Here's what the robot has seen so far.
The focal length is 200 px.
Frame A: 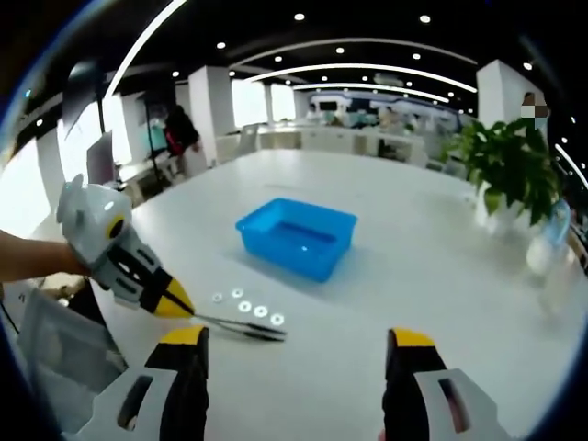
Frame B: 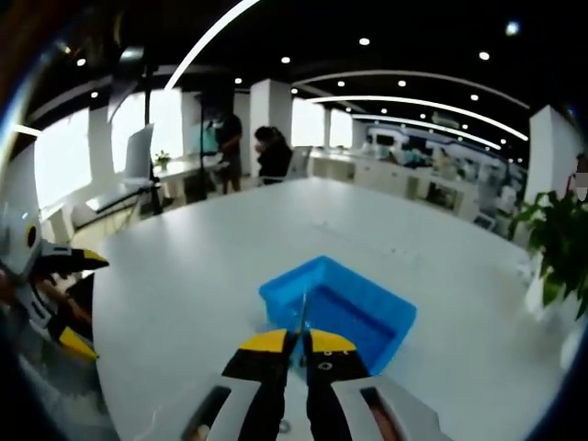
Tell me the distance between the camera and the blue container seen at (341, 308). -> About 26.4 cm from the camera.
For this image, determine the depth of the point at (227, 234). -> I'd estimate 46.5 cm.
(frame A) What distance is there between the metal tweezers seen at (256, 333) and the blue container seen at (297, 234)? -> Close to 20.0 cm.
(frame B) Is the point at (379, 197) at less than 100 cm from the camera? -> Yes.
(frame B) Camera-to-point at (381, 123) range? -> I'd estimate 443.5 cm.
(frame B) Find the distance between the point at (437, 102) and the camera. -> The depth is 261.1 cm.
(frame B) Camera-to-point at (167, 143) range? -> It's roughly 315.3 cm from the lens.
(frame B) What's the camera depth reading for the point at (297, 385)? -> 16.4 cm or so.
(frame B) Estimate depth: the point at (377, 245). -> Around 43.6 cm.
